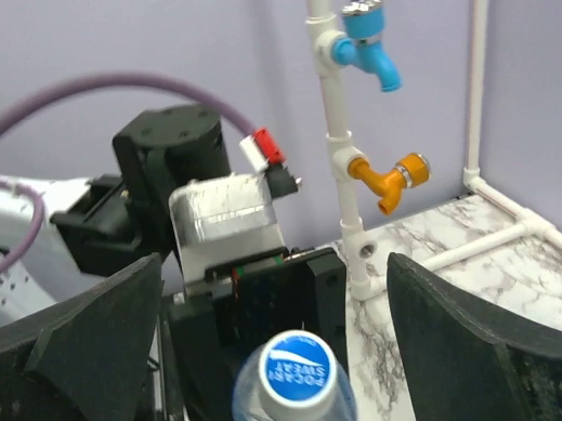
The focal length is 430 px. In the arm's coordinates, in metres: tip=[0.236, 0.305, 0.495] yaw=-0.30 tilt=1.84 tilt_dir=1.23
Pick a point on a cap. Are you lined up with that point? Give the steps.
Cap: pixel (299, 364)
Where the gripper would land if lowered straight down: (290, 334)
Error right in the image ≈ 0.004 m
Error up in the image ≈ -0.011 m
Image right, in the arm's axes = (cos(yaw), sin(yaw)) = (cos(-0.30), sin(-0.30)) = (0.955, -0.296)
Image up, in the arm's axes = (-sin(yaw), cos(yaw)) = (0.296, 0.955)
Move = error right · image right + error up · image up = 0.004 · (0.955, -0.296) + (-0.011) · (0.296, 0.955) = (0.001, -0.012) m
New position = tip + move = (0.236, 0.305) + (0.001, -0.012) = (0.237, 0.293) m
Length of the move = √(0.001² + (-0.012)²) = 0.012 m
Lined up (within 0.02 m)? 0.012 < 0.02, so yes
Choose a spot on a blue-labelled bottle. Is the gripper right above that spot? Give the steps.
Blue-labelled bottle: pixel (293, 404)
Where the gripper would land if lowered straight down: (290, 334)
Error right in the image ≈ 0.000 m
Error up in the image ≈ -0.025 m
Image right, in the arm's axes = (cos(yaw), sin(yaw)) = (cos(-0.30), sin(-0.30)) = (0.955, -0.296)
Image up, in the arm's axes = (-sin(yaw), cos(yaw)) = (0.296, 0.955)
Move = error right · image right + error up · image up = 0.000 · (0.955, -0.296) + (-0.025) · (0.296, 0.955) = (-0.007, -0.024) m
New position = tip + move = (0.236, 0.305) + (-0.007, -0.024) = (0.229, 0.281) m
Length of the move = √((-0.007)² + (-0.024)²) = 0.025 m
Lined up (within 0.02 m)? 0.025 ≥ 0.02, so no
